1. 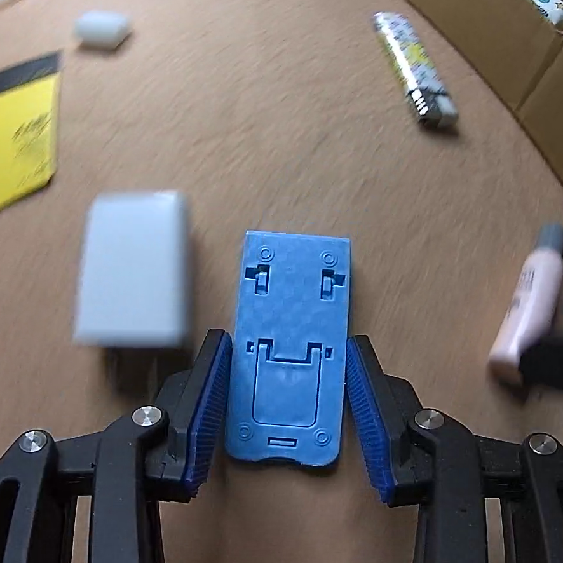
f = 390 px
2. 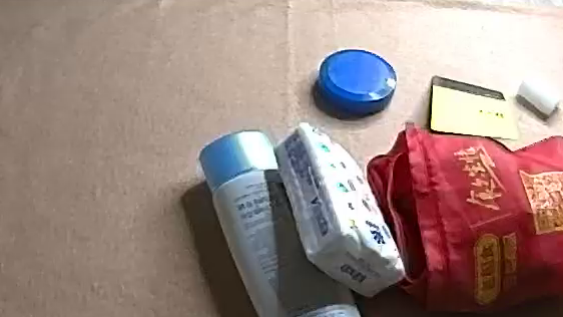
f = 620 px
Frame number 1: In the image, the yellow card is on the left.
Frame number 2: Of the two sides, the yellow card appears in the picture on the right.
